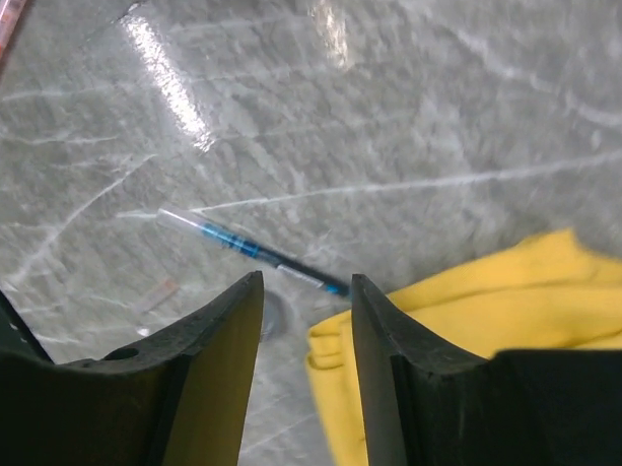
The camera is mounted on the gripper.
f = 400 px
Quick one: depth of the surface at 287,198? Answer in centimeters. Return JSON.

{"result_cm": 25.1}

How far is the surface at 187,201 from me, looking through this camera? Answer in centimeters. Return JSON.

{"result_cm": 25.7}

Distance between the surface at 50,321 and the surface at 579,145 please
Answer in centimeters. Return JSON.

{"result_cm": 36.5}

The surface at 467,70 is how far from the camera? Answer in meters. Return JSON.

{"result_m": 0.228}

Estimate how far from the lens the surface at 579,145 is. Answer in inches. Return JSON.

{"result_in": 9.2}

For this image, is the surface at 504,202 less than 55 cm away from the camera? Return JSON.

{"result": true}

